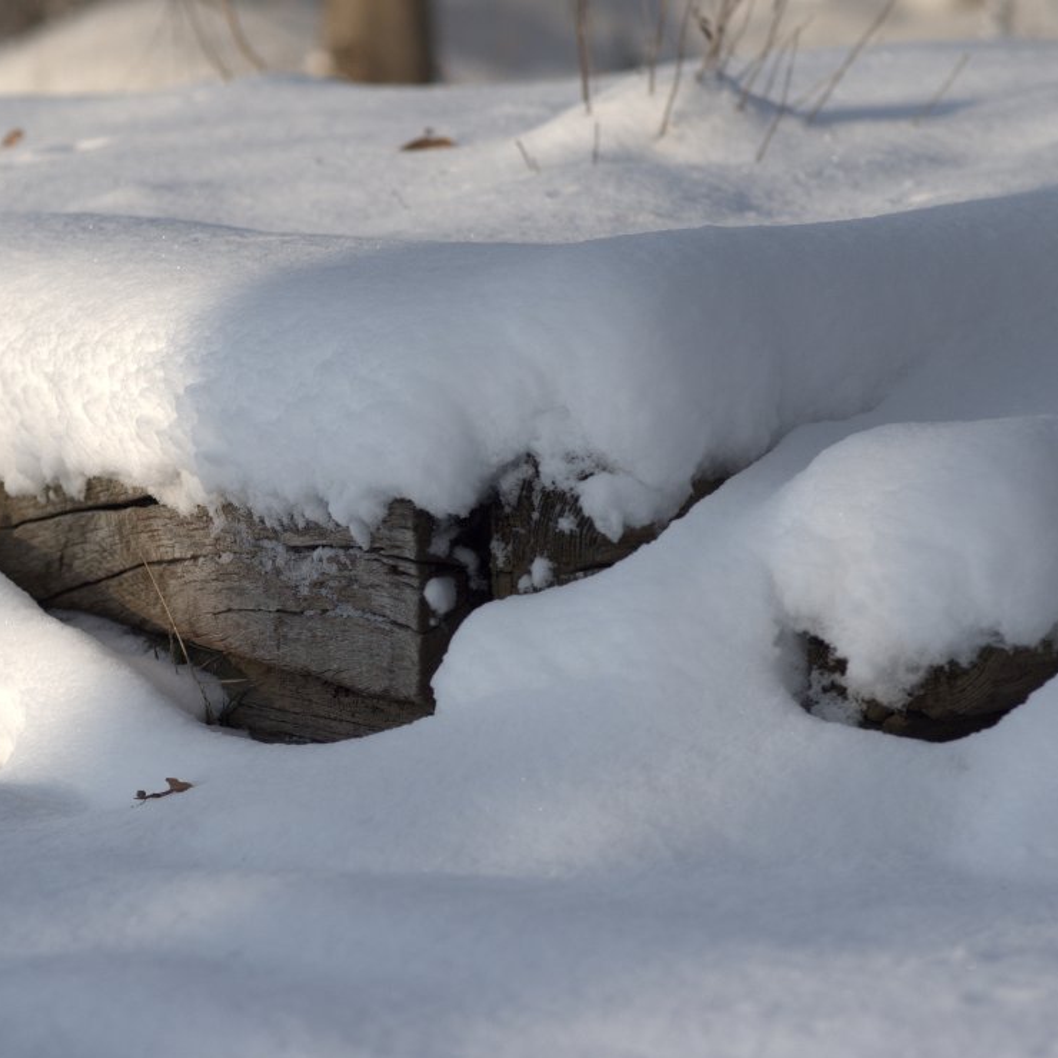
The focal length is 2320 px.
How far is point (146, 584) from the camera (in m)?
1.530
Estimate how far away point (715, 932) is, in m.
1.157
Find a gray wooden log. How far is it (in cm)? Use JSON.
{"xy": [262, 585], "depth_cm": 146.5}
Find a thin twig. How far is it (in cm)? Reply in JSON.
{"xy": [180, 642], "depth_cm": 152.1}
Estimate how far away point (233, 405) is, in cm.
141.0
